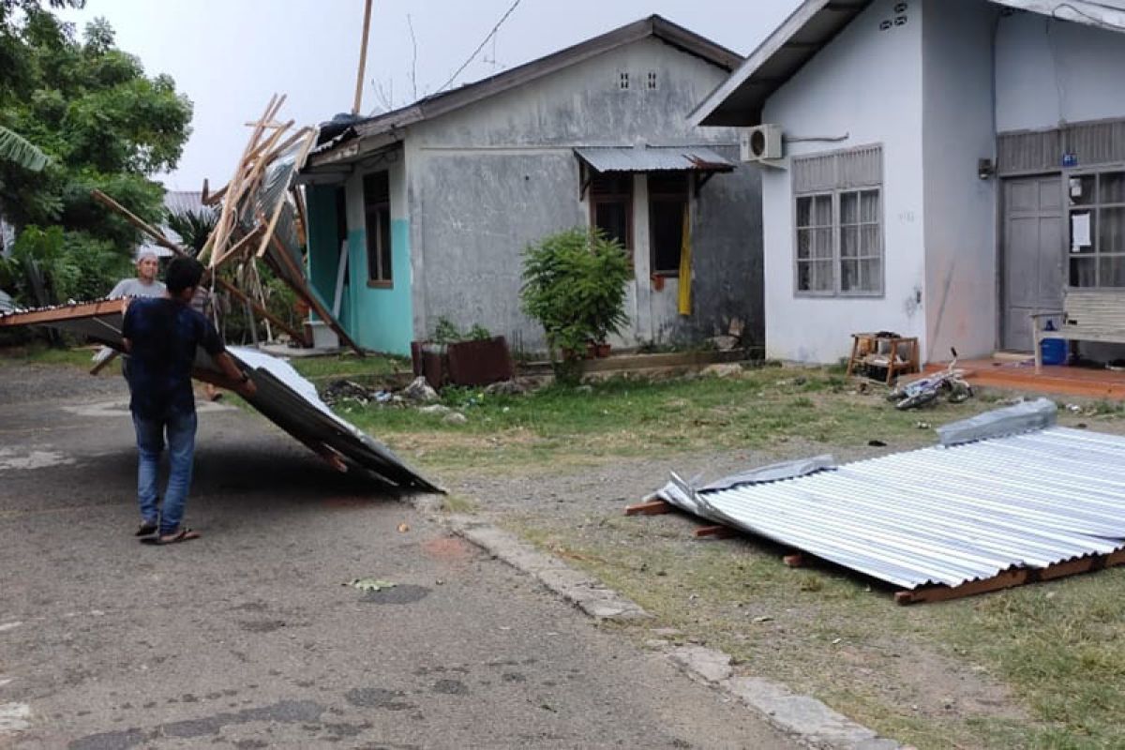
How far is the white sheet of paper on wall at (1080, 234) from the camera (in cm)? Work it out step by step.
Edges: (1077, 213), (1079, 251)
Actual size ~ 40.9 cm
Size in the image = sqrt((1079 - 1077)**2 + (251 - 213)**2) = 38 px
Focal length ~ 1170 px
Depth = focal length * actual size / size in the image = 1170 * 40.9 / 38 = 1259.3 cm
